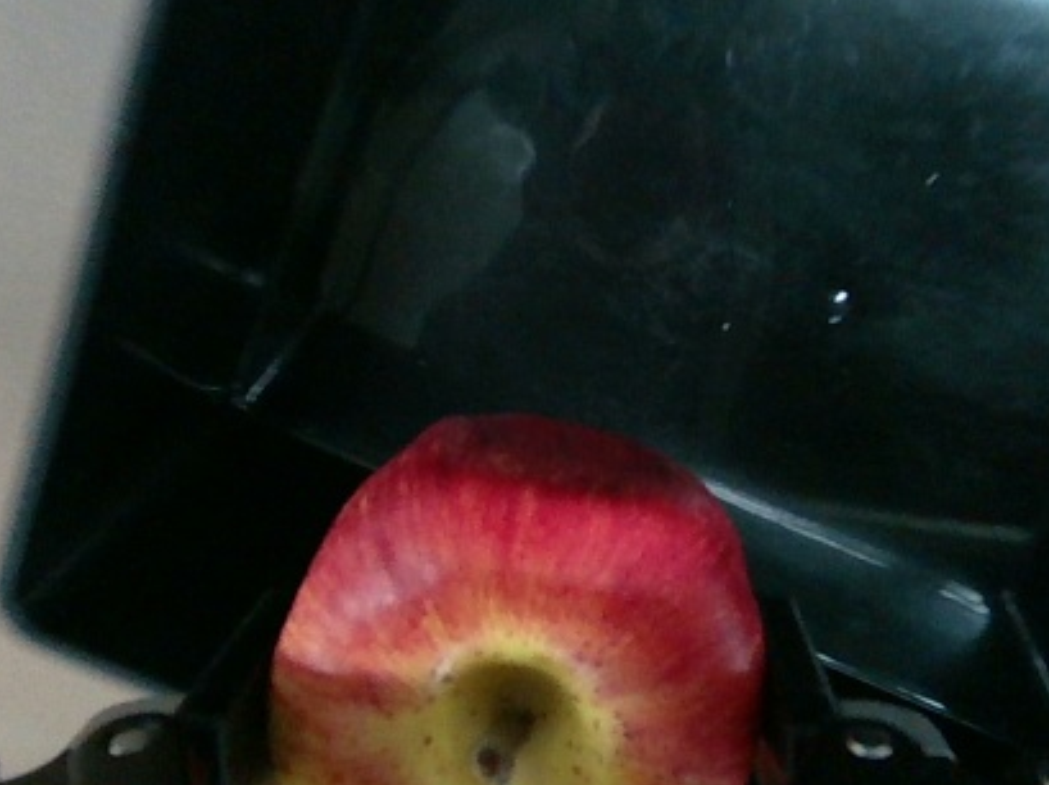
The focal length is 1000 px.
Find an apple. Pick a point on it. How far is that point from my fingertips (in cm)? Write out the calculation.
Where the fingertips would meet: at (527, 669), depth ≈ 16.4 cm
Apple: at (516, 678), depth ≈ 11.7 cm
Forward = object depth - fingertip depth = 11.7 - 16.4 = -4.7 cm
Right of the fingertips ≈ 0.2 cm
Down from the fingertips ≈ -1.7 cm
Total distance = √(forward² + right² + down²) = √((-4.7)² + 0.2² + (-1.7)²) = 5.0 cm
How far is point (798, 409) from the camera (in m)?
0.288
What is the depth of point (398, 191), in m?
0.278
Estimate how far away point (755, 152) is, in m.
0.264
